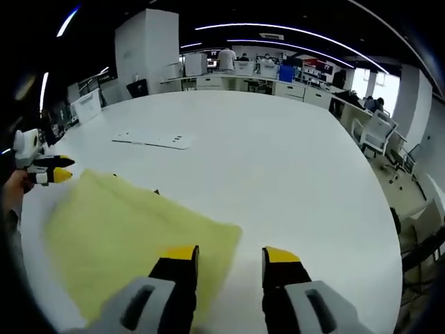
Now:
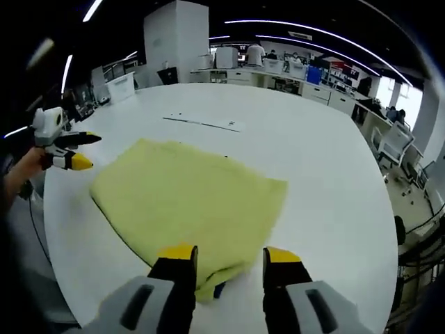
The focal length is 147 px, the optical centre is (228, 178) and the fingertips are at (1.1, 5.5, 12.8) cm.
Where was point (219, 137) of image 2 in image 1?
[162, 158]
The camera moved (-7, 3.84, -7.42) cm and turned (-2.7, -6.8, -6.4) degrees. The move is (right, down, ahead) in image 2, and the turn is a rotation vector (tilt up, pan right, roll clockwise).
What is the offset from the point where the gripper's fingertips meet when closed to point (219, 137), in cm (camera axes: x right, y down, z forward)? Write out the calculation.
Match in image 1: (162, 158)
Lens distortion: too large to triangulate
Depth by eye ≈ 34.2 cm
Right of the camera ≈ -2.1 cm
Down from the camera ≈ -9.9 cm
From the fingertips = (right, down, depth) - fingertips = (-2.1, -9.9, 34.2) - (1.1, 5.5, 12.8) = (-3.2, -15.4, 21.4) cm
Between the fingers? no
